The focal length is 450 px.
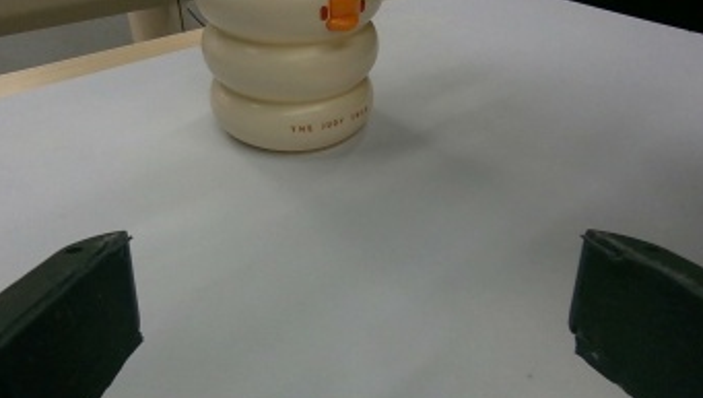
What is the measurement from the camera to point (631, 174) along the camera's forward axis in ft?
0.91

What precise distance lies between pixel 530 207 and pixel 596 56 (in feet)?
0.79

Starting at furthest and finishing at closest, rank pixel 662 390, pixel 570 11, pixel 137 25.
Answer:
pixel 137 25
pixel 570 11
pixel 662 390

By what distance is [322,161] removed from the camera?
26.8cm

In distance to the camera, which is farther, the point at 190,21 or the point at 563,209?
the point at 190,21

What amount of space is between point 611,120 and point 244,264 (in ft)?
0.90

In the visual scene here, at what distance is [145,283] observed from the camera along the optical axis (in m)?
0.19

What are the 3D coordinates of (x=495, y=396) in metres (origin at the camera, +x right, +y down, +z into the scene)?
(0.051, 0.071, 0.162)

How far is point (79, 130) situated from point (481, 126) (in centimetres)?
26.5

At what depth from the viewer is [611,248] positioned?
0.08m

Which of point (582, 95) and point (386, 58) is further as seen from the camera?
point (386, 58)

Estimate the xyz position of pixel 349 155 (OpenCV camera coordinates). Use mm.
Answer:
(-2, -26, 274)

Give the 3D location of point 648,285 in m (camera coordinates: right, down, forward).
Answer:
(0.047, 0.014, 0.074)

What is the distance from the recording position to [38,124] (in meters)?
0.28

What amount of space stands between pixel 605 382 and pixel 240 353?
0.448ft

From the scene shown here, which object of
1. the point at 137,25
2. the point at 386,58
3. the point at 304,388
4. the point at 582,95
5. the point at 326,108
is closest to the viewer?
the point at 304,388

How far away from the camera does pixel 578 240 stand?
0.23 m

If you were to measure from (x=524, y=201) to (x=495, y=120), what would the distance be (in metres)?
0.09

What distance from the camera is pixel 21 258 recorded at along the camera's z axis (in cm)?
19.4

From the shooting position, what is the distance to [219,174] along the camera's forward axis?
0.25m

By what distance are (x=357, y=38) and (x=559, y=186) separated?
0.462 ft

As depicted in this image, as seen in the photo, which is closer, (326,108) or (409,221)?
(409,221)

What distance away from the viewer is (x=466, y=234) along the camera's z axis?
228 millimetres
